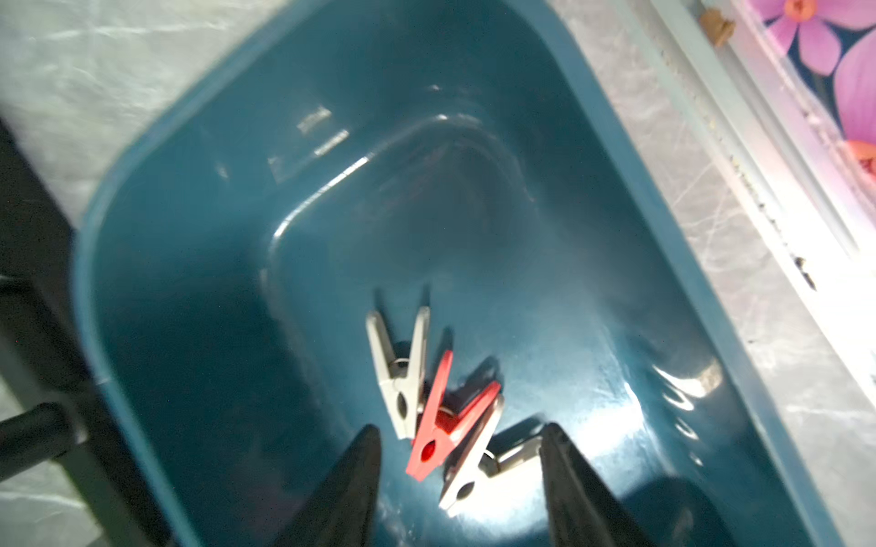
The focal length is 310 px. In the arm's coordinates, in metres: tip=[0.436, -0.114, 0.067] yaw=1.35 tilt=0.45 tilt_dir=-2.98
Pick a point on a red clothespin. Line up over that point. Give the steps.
Red clothespin: pixel (439, 437)
Going straight down, the gripper lands at: (472, 378)
Error right in the picture ~ -0.013 m
Error up in the picture ~ -0.022 m
Picture right, in the arm's axes = (cos(yaw), sin(yaw)) = (cos(1.35), sin(1.35)) = (0.219, 0.976)
Picture up, in the arm's axes = (-sin(yaw), cos(yaw)) = (-0.976, 0.219)
Move = error right * picture right + error up * picture up = -0.013 * (0.219, 0.976) + (-0.022) * (-0.976, 0.219) = (0.019, -0.018) m
Target = tip + move = (0.436, -0.114) + (0.019, -0.018) = (0.455, -0.132) m
Distance to move = sqrt(0.019**2 + (-0.018)**2) = 0.026 m
Lined up to begin with (within 0.02 m)? 0.026 >= 0.02, so no
